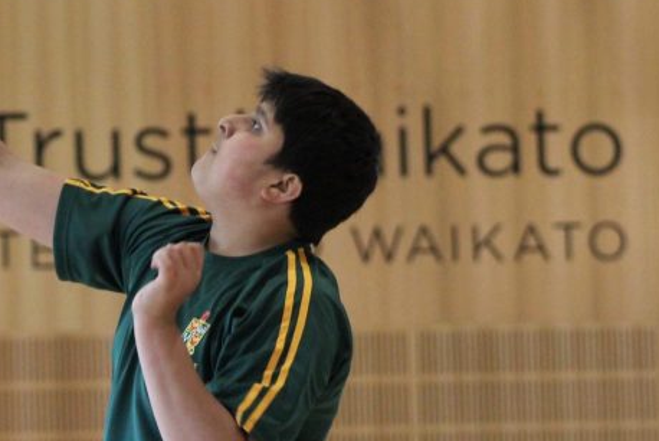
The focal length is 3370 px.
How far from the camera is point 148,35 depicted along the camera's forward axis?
1677 centimetres

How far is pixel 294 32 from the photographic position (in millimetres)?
16860

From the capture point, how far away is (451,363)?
16.7m

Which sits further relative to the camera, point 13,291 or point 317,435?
point 13,291

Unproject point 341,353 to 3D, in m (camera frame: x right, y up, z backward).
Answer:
(0.02, -0.24, -6.21)

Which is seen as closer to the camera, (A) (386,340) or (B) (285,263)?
(B) (285,263)

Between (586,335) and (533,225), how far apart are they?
61 cm

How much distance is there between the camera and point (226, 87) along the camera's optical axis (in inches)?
660

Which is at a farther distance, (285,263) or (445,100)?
(445,100)

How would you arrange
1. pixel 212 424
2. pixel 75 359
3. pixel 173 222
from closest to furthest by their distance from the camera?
pixel 212 424
pixel 173 222
pixel 75 359

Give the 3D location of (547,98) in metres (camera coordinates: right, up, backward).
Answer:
(1.11, 0.62, -17.08)

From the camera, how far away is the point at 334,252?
55.0 feet

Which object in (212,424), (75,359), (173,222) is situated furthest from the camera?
(75,359)

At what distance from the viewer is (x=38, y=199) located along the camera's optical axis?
6.58 m

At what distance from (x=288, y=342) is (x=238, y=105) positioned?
11014 mm

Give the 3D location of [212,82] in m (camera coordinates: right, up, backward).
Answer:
(-0.58, 0.68, -16.77)

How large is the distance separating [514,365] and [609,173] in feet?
3.66

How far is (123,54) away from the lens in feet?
54.9

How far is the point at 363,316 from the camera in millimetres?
16748

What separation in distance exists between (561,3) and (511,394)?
2029 mm

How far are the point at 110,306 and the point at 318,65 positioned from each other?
1.64 metres

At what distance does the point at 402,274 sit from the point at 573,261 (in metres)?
0.89

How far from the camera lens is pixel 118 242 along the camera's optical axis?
6567mm
